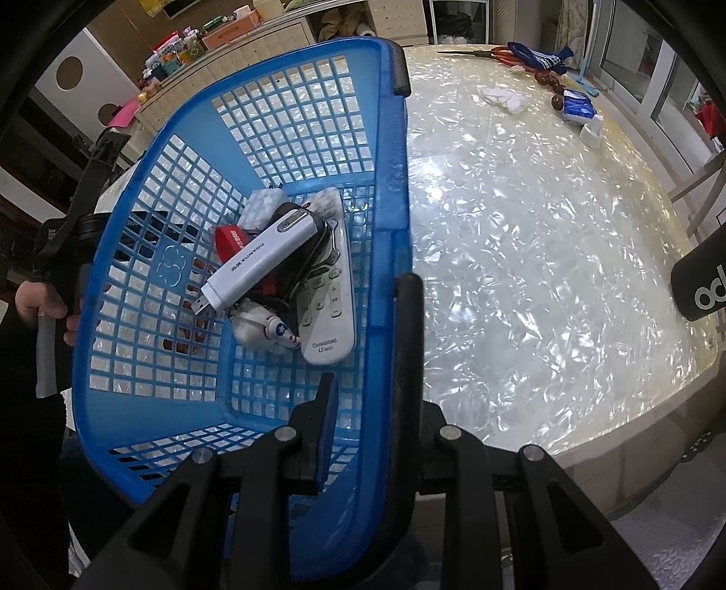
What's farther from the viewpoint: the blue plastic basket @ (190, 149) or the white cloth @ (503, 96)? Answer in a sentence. The white cloth lies farther out.
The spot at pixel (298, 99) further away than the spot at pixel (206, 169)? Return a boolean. false
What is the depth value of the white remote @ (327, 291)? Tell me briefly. About 18.6 centimetres from the camera.
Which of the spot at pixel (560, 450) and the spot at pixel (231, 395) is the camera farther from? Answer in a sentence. The spot at pixel (231, 395) is more distant.
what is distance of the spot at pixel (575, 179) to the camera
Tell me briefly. Maybe 19.8 centimetres.
